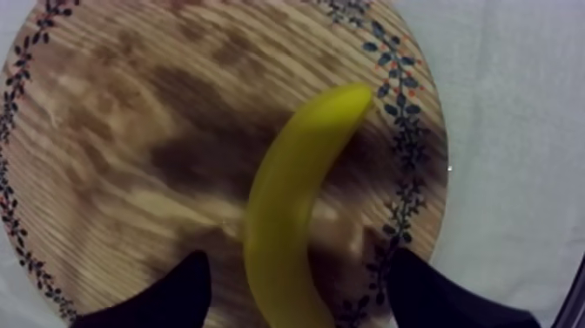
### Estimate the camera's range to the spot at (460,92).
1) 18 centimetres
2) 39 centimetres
1

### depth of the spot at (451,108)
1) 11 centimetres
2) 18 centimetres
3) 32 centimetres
2

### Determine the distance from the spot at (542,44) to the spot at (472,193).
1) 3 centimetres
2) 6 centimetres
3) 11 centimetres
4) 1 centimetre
3

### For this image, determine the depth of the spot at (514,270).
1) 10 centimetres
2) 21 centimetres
2

